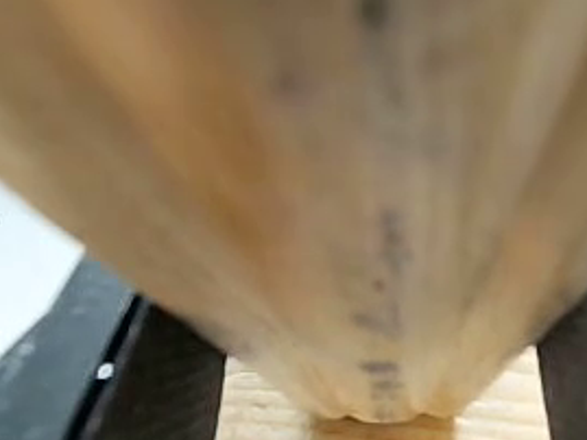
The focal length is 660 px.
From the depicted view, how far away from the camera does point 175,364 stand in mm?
78

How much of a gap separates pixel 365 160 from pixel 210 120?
0.01 m

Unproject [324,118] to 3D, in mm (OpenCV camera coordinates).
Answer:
(2, -7, 48)

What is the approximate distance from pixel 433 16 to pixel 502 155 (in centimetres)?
1.6

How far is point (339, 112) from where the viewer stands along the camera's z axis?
0.05 m

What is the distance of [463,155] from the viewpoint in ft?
0.17

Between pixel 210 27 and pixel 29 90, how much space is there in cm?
1.5

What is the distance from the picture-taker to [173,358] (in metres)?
0.08

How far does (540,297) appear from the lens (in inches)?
2.80

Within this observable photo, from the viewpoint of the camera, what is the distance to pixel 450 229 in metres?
0.06

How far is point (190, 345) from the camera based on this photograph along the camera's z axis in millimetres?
81

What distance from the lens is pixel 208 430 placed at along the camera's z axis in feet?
0.29

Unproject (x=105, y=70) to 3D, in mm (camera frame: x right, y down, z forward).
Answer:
(-13, -10, 47)

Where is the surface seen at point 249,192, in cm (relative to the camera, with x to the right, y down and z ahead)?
(-0.4, -0.2, 5.8)

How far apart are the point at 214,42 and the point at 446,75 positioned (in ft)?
0.05

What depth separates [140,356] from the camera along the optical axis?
7.0cm
